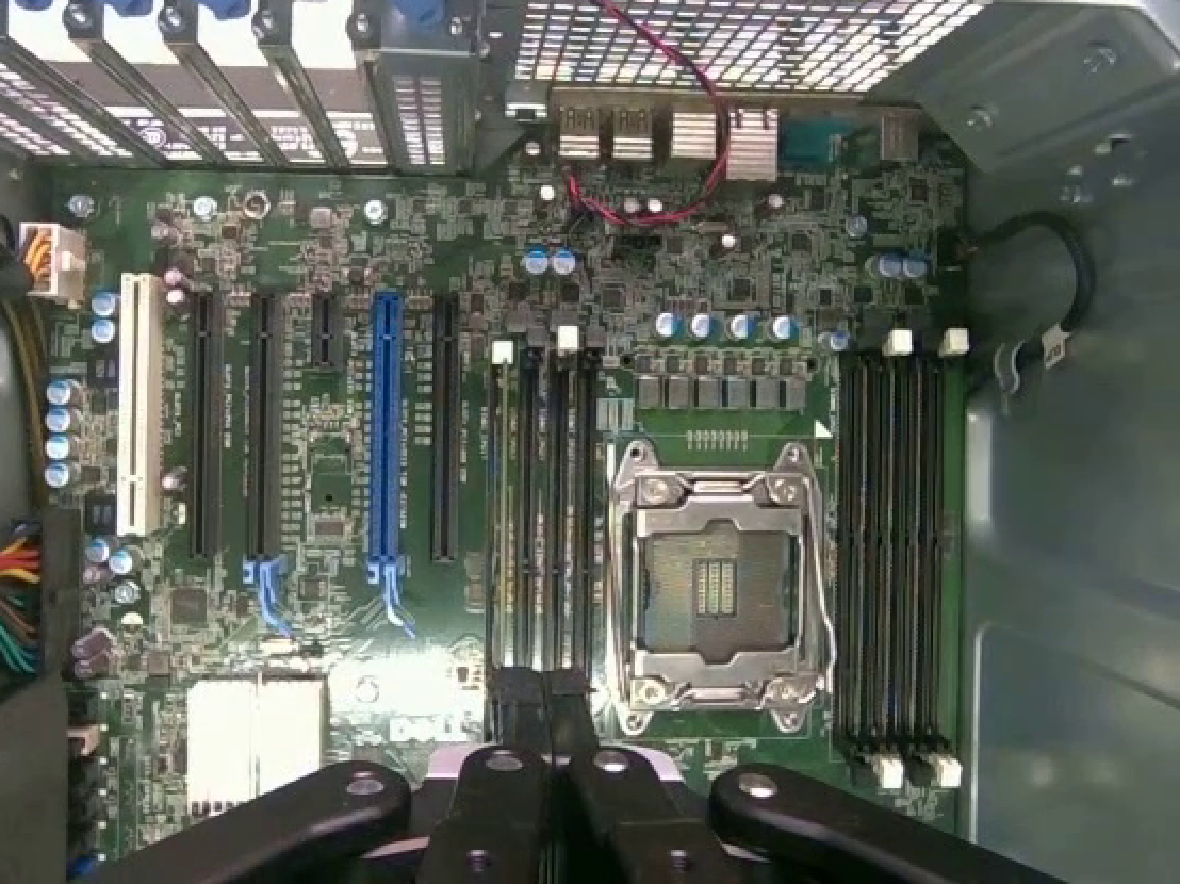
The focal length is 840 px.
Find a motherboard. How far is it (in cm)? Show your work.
Pixel: (399, 437)
Edges: (82, 510), (959, 479)
Size in pixels = √((959 - 82)² + (510 - 479)²) = 878 px
Real size ≈ 30.9 cm
Distance = focal length × real size / size in pixels = 840 × 30.9 / 878 = 29.6 cm
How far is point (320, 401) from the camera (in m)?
0.291
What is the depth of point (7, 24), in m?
0.182
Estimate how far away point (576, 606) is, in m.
0.293
